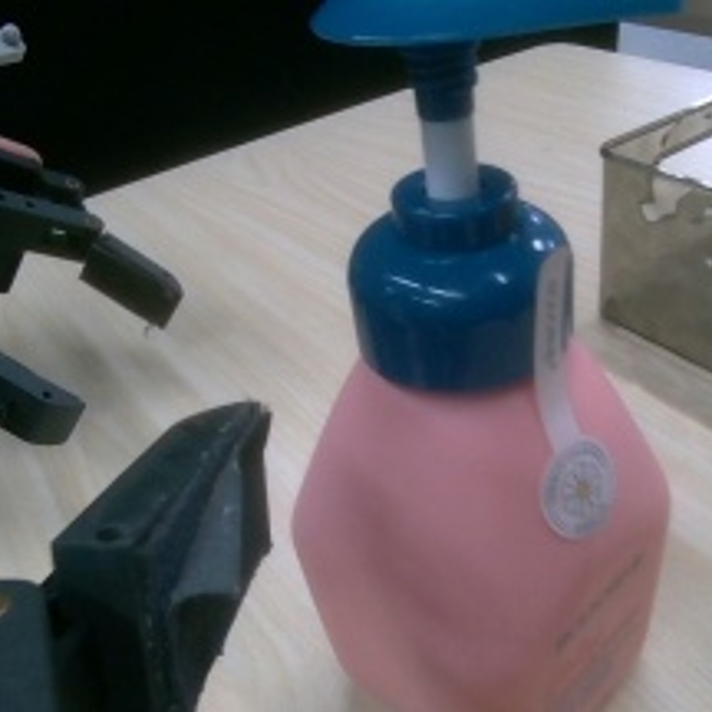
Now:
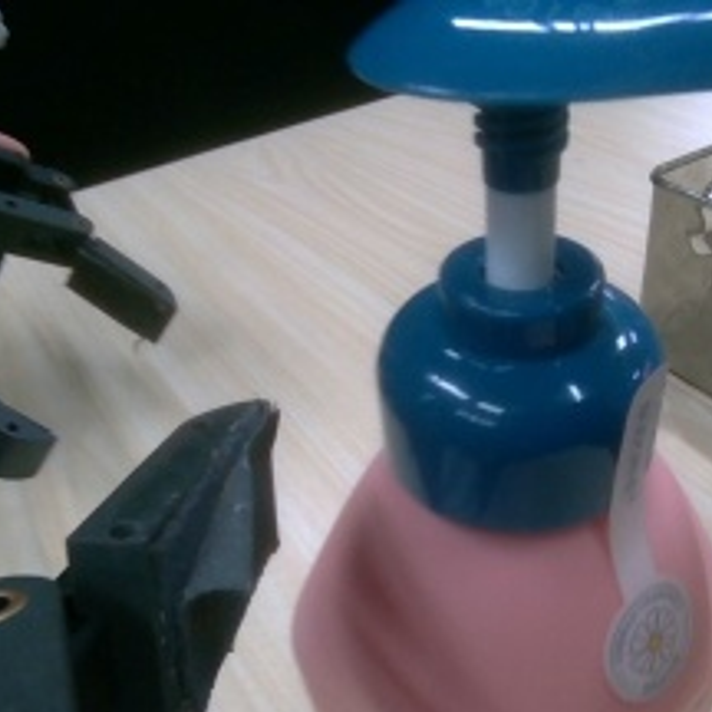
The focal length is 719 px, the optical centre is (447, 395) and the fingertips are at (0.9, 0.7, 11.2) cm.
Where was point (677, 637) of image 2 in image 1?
[602, 489]
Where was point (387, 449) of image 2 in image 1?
[362, 345]
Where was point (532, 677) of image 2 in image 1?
[483, 516]
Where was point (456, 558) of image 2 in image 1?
[419, 422]
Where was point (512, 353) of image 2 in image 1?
[451, 249]
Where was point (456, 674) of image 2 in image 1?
[424, 520]
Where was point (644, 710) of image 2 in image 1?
[578, 546]
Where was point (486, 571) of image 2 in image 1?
[442, 430]
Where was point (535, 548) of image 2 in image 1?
[479, 408]
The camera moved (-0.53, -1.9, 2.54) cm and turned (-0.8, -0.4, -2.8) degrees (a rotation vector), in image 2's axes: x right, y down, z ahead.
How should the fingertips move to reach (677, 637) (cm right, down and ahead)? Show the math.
Match in image 1: (602, 489)
Lens distortion: small
Without the rotation = (602, 489) rotated by (0.8, 0.4, 2.8) degrees = (602, 487)
Disparity in y = 487 - 637 = -150 px
Pixels from centre = 487 - 395 = 92 px
Depth = (focal length · move down - pixels from centre · move ahead) / disparity = (719 · (-1.9) - 92 · 2.54) / (-150) = (-1366.1 - 233.68) / (-150) = -1599.78 / (-150) = 10.7 cm
Right of the camera = (x - centre x) · depth / focal length = (677 - 447) · 10.7 / 719 = 3.4 cm
Down from the camera = (y - centre y) · depth / focal length = (637 - 395) · 10.7 / 719 = 3.6 cm
Offset = (right, down, depth) - fingertips = (3.4, 3.6, 10.7) - (0.9, 0.7, 11.2) = (2.5, 2.9, -0.5) cm
Between the fingers? no
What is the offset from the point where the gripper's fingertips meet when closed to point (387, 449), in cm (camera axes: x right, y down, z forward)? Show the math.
Match in image 1: (362, 345)
Lens distortion: small
Without the rotation = (362, 345) rotated by (0.8, 0.4, 2.8) degrees = (370, 331)
Disparity in y = 331 - 449 = -118 px
Pixels from centre = 331 - 395 = -64 px
Depth = (focal length · move down - pixels from centre · move ahead) / disparity = (719 · (-1.9) - (-64) · 2.54) / (-118) = (-1366.1 - (-162.56)) / (-118) = -1203.54 / (-118) = 10.2 cm
Right of the camera = (x - centre x) · depth / focal length = (387 - 447) · 10.2 / 719 = -0.9 cm
Down from the camera = (y - centre y) · depth / focal length = (449 - 395) · 10.2 / 719 = 0.8 cm
Offset = (right, down, depth) - fingertips = (-0.9, 0.8, 10.2) - (0.9, 0.7, 11.2) = (-1.8, 0.1, -1.0) cm
Between the fingers? yes
